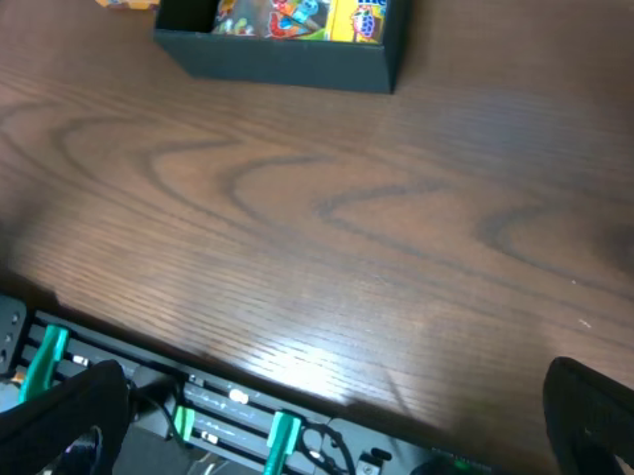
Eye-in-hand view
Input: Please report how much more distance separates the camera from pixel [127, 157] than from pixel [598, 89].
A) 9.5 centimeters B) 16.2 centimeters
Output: A
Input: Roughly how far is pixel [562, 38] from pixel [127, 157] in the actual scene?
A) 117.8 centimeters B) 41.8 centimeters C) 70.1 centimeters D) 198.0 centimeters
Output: B
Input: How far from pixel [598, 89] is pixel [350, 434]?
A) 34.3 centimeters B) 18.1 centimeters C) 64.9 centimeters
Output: A
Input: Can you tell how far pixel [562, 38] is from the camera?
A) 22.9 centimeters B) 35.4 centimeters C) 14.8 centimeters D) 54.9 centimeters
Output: B
